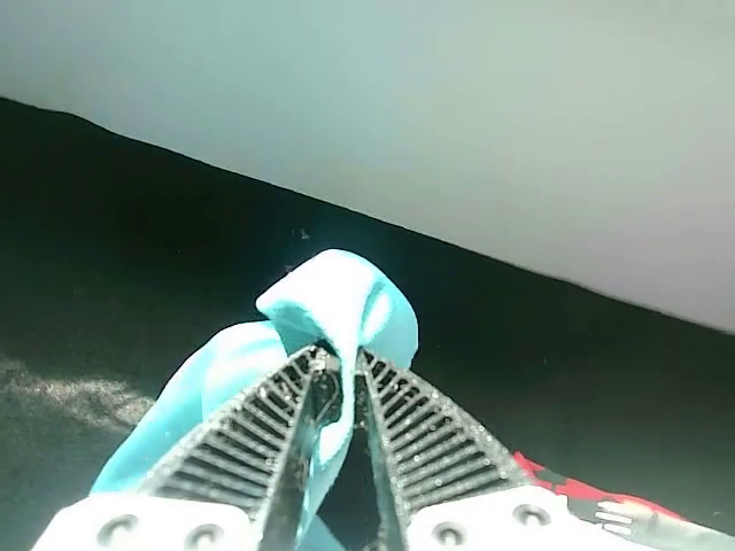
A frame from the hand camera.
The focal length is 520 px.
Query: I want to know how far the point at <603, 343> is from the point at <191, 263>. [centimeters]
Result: 31.0 cm.
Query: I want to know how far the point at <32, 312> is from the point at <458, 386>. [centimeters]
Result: 29.2 cm.
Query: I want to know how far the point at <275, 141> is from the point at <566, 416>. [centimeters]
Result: 29.2 cm.
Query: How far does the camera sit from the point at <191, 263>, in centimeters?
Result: 38.6 cm.
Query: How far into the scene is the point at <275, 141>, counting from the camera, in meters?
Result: 0.409 m.
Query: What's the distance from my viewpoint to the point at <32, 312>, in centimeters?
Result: 35.3 cm.
